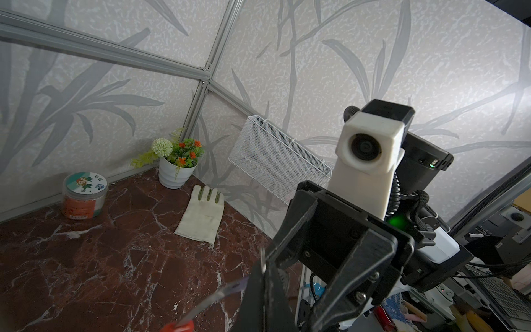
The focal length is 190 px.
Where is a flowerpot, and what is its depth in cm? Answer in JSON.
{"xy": [172, 181], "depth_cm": 68.7}
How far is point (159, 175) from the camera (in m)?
0.694
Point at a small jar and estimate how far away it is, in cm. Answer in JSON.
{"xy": [85, 186], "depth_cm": 45.9}
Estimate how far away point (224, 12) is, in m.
0.654
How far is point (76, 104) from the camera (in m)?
0.437
